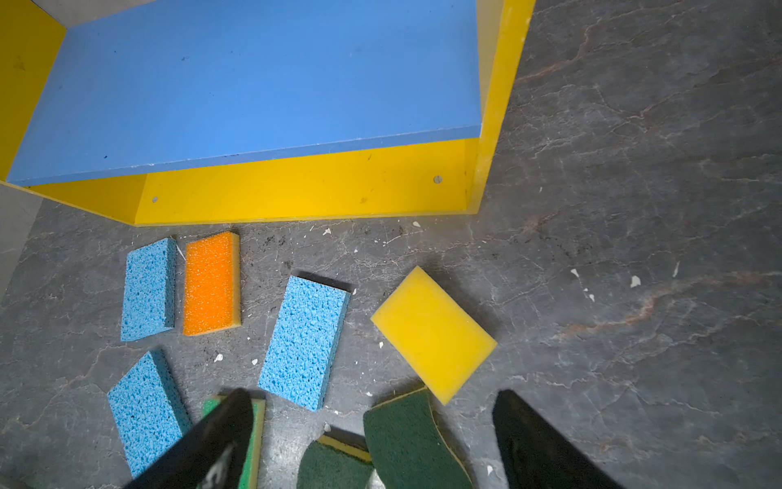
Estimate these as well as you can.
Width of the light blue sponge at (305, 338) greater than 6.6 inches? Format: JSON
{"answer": false}
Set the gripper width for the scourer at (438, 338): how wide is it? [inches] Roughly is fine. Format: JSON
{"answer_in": 3}
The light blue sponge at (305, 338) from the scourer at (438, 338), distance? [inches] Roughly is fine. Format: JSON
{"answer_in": 6}
